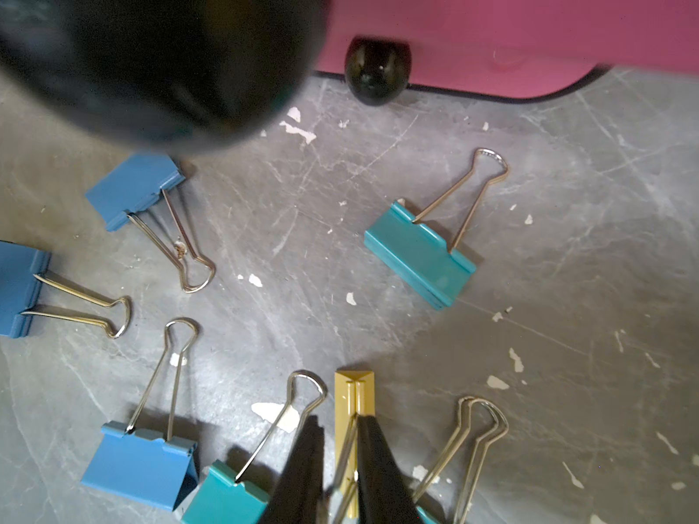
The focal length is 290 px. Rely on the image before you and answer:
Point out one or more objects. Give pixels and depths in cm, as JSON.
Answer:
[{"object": "gold clip", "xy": [352, 391], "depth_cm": 14.2}]

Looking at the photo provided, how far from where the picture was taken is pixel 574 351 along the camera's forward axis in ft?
0.483

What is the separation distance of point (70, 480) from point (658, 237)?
330 millimetres

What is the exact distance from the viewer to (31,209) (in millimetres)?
179

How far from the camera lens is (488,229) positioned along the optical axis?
158 millimetres

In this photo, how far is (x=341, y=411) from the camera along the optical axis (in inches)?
5.73

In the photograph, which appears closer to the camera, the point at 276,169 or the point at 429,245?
the point at 429,245

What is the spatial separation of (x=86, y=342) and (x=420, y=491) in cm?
19.9

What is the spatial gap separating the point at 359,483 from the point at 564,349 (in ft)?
0.383

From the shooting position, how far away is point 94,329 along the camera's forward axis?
0.543ft

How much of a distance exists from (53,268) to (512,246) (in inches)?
10.55

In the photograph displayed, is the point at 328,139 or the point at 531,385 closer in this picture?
the point at 531,385

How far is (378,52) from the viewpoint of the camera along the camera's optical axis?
0.127m

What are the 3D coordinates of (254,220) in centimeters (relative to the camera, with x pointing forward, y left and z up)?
(16.7, 5.5, 2.2)

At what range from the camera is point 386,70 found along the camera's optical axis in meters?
0.128

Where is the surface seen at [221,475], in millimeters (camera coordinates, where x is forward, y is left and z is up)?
(139, 62, -96)

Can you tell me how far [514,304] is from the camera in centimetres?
15.2

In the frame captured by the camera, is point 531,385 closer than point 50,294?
Yes
